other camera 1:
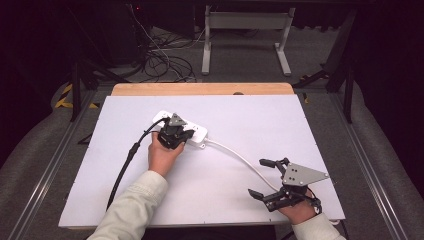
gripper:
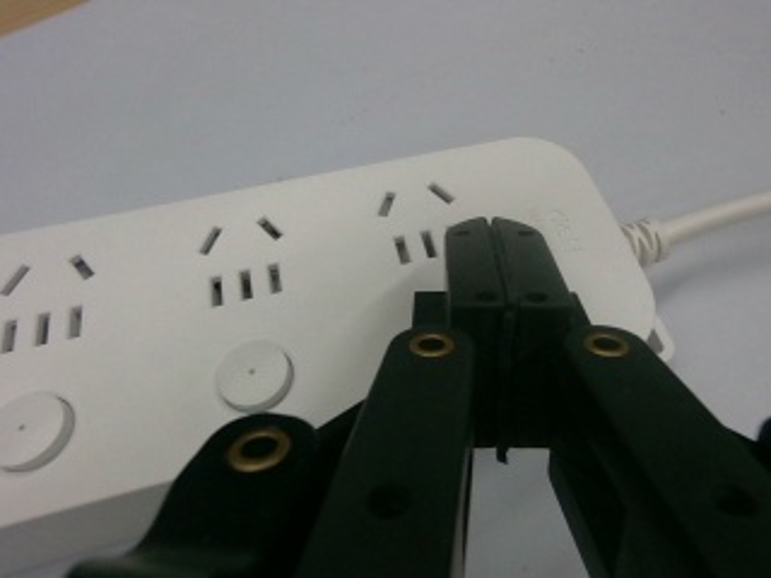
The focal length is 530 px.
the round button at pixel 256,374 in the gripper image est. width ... 1.5 centimetres
